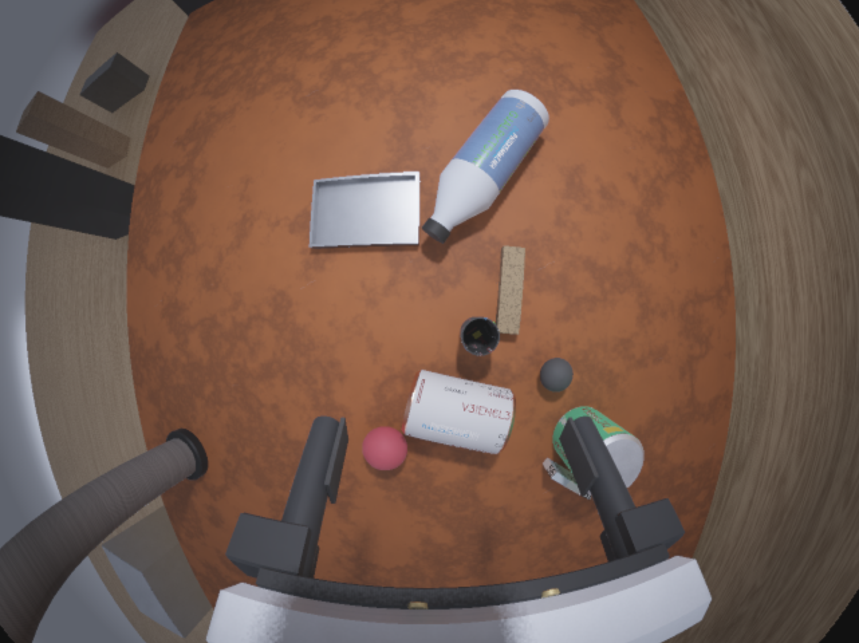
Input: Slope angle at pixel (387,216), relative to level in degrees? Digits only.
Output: 0
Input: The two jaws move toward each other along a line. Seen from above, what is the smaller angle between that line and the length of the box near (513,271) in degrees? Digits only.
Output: 87
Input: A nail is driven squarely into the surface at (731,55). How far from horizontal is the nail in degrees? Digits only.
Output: 0
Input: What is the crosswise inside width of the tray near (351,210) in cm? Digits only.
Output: 8.2
